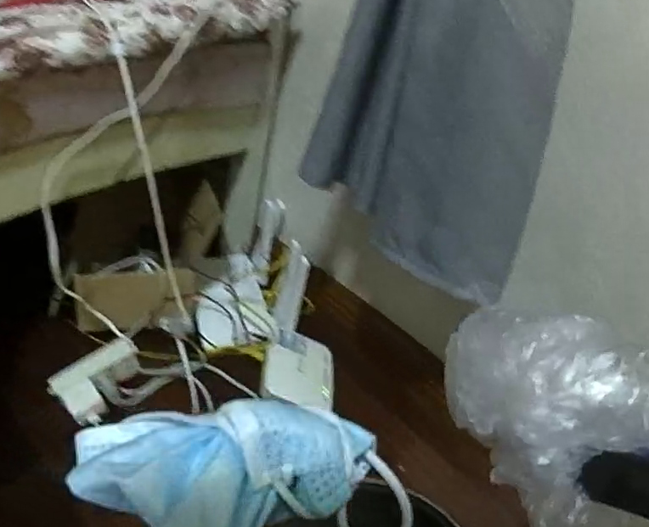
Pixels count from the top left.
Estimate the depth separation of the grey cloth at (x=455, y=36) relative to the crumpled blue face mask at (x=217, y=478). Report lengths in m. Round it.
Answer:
0.38
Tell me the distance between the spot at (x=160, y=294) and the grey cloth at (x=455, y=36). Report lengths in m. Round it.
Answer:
0.58
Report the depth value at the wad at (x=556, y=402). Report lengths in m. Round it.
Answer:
0.15
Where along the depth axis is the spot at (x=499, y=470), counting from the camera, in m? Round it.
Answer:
0.16
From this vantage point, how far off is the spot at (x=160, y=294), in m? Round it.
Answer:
0.80
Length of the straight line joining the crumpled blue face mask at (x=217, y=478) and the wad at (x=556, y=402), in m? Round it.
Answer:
0.11
